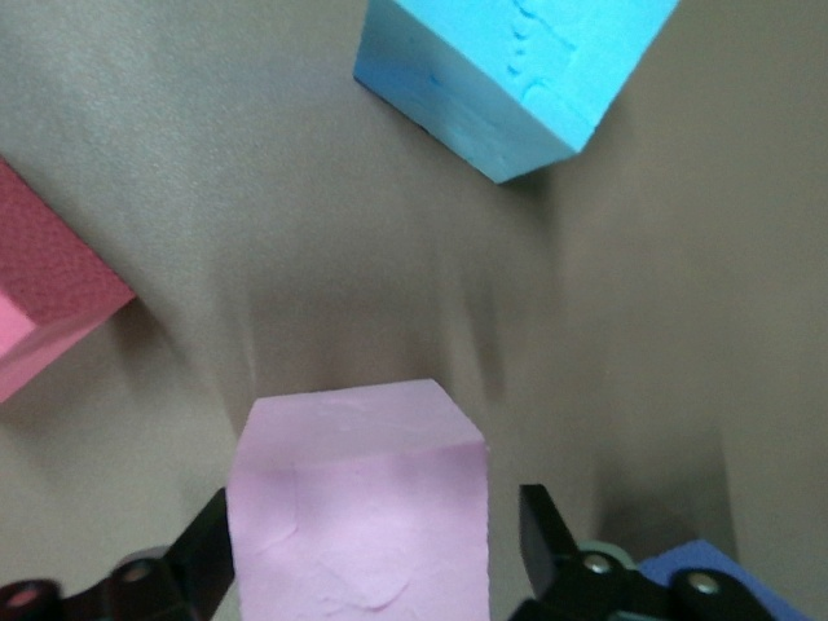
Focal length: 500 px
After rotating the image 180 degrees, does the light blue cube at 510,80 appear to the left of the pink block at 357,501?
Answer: Yes
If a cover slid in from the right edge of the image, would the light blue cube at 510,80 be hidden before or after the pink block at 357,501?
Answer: Before
